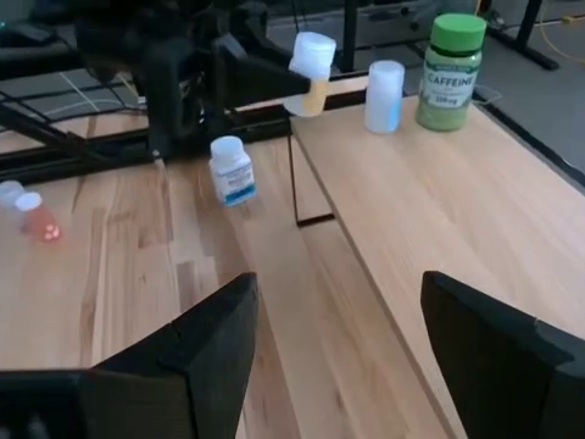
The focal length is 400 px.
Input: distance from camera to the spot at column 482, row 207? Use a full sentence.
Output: From the lens, the spot at column 482, row 207 is about 30 centimetres away.
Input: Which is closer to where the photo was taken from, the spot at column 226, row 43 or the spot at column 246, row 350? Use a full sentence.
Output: Of the two, the spot at column 226, row 43 and the spot at column 246, row 350, the one nearest the camera is the spot at column 246, row 350.
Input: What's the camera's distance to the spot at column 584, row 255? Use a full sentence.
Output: The distance between the camera and the spot at column 584, row 255 comes out to 26 centimetres.
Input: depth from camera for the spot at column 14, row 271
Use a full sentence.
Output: Looking through the camera, the spot at column 14, row 271 is about 47 centimetres away.
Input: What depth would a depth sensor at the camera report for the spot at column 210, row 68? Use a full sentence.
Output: The spot at column 210, row 68 appears at a camera distance of 29 centimetres.
